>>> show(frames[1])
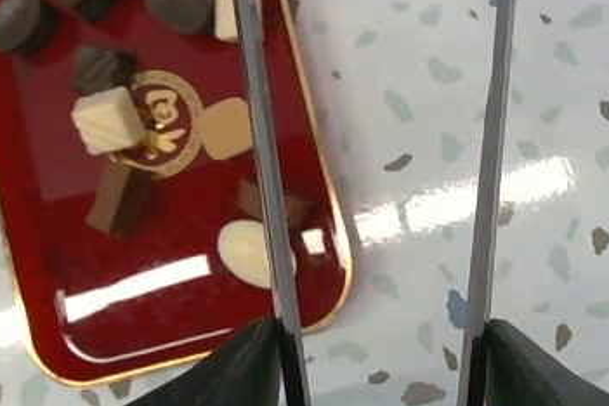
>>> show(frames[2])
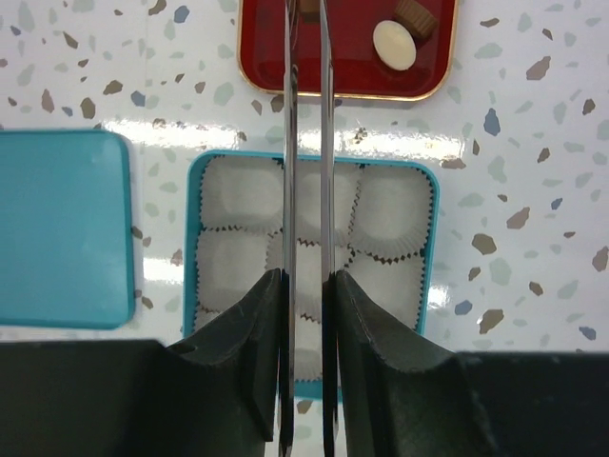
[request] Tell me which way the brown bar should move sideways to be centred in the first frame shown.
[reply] right
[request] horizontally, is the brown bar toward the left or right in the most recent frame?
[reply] right
